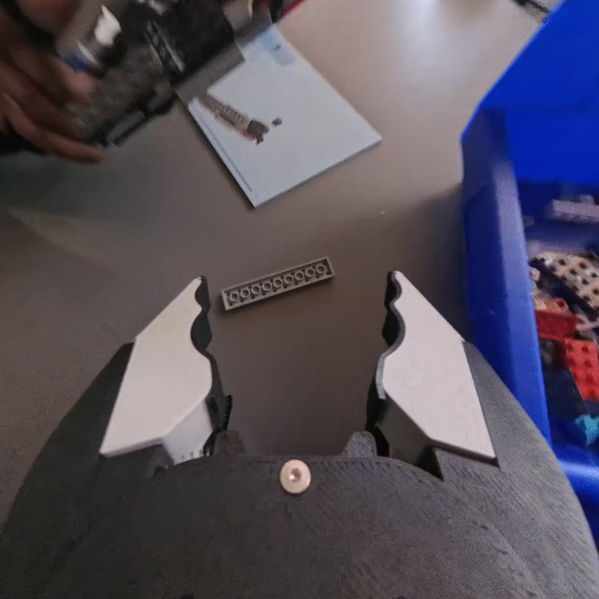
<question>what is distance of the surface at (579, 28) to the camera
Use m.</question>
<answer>0.129 meters</answer>
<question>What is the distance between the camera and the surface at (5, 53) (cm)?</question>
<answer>14.7 centimeters</answer>
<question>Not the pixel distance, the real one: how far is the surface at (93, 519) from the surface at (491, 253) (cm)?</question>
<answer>17.6 centimeters</answer>
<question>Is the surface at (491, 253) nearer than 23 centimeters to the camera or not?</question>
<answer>yes</answer>
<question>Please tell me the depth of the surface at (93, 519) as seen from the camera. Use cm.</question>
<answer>4.7 centimeters</answer>
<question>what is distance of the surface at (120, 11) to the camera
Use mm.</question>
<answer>123 millimeters</answer>
